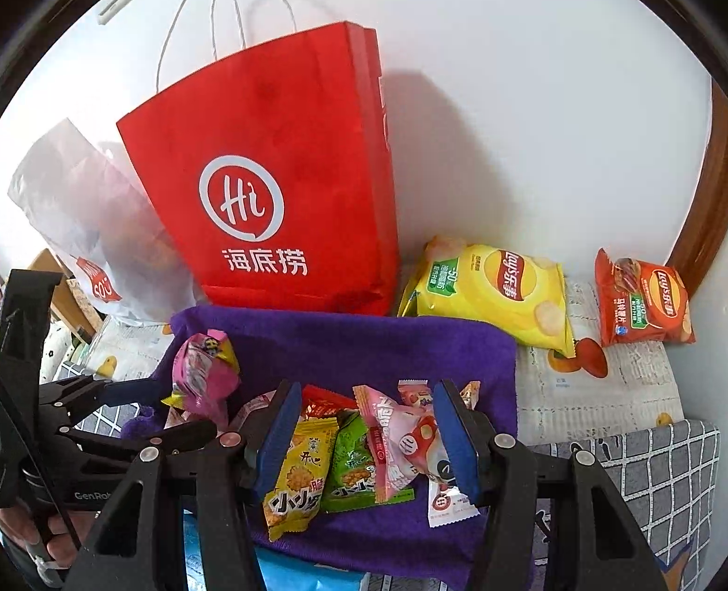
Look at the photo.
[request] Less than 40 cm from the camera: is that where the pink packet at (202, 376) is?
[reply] Yep
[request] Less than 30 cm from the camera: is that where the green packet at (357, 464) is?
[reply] Yep
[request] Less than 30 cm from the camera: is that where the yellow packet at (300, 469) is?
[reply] Yep
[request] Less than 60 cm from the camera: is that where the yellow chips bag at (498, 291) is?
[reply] Yep
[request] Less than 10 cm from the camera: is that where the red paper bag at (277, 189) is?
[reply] Nope
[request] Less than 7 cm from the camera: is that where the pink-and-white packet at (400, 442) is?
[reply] Nope
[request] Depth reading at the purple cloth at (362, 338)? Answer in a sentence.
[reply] The purple cloth at (362, 338) has a depth from the camera of 26.6 cm.
